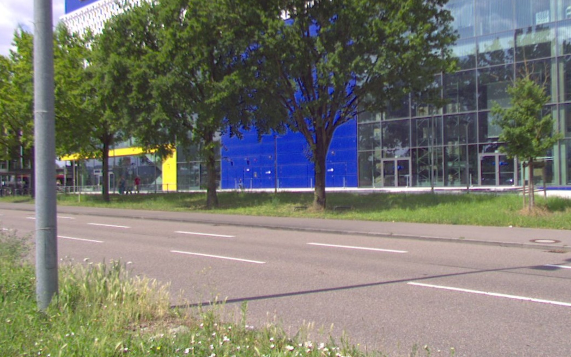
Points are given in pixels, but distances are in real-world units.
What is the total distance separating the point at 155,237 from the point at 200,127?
573 inches

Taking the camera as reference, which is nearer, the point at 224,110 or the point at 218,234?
the point at 218,234

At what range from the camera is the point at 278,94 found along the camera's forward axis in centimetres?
2582

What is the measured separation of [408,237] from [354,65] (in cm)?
786

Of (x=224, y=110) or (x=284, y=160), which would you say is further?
(x=284, y=160)

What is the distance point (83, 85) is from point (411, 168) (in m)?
23.6

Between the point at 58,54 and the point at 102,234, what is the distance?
24.2 metres

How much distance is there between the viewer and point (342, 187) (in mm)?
45047

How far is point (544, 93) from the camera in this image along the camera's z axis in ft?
62.8

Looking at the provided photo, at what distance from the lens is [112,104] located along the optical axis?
3045 centimetres

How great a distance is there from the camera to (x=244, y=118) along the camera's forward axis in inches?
1301

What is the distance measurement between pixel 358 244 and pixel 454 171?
43.1 m

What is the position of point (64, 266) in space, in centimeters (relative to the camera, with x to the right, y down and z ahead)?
(-401, 155, 1017)

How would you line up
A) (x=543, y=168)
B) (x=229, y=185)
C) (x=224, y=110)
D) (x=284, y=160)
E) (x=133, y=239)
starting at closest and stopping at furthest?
(x=133, y=239), (x=543, y=168), (x=224, y=110), (x=284, y=160), (x=229, y=185)

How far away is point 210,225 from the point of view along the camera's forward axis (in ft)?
74.8

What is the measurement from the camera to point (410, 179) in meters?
40.7

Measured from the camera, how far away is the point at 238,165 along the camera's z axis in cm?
5352

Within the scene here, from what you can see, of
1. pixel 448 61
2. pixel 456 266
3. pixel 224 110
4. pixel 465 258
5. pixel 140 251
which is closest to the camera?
pixel 456 266

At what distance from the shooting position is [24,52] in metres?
46.9

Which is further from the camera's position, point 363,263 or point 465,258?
point 465,258

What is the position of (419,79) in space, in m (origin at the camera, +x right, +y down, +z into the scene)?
(6.03, -4.31, 24.07)

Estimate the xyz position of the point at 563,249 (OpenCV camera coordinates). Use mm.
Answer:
(6723, 1676, 12748)

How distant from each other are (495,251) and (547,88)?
869 cm
